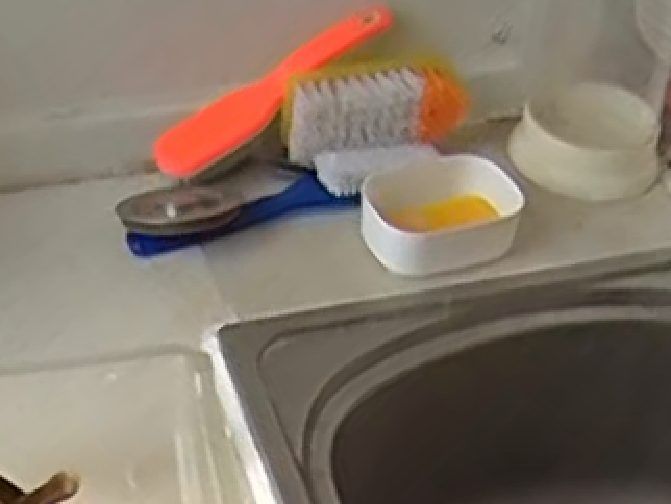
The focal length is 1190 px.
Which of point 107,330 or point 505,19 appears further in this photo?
point 505,19

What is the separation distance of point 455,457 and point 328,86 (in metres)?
0.264

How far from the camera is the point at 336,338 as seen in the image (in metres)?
0.730

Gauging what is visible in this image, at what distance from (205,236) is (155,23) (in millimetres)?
145

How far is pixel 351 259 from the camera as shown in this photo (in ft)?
2.573

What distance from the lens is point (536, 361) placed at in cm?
79.3

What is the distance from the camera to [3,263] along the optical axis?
0.765 m

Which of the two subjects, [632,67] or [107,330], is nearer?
[107,330]

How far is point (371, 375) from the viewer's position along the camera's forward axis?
734mm

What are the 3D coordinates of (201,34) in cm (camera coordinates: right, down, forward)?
(-9.1, -14.8, 80.7)

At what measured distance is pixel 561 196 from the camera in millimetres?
871

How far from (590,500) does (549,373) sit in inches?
4.07

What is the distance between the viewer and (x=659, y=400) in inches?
31.98

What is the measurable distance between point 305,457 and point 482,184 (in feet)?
0.845

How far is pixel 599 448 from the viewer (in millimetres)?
823

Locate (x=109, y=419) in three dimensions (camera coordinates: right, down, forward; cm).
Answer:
(-12.3, 9.1, 64.7)

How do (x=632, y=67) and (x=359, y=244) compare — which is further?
(x=632, y=67)

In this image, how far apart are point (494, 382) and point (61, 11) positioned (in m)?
0.373

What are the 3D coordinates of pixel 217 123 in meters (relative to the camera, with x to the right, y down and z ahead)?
(-0.081, -0.088, 0.817)

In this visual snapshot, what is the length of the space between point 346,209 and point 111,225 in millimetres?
158

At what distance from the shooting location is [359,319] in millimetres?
744
